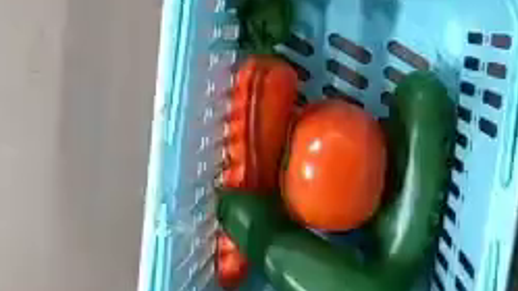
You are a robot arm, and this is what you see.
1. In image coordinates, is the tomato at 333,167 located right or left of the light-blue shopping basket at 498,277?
left
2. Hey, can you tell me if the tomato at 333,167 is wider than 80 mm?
No
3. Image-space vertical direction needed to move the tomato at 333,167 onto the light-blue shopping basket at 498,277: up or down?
down
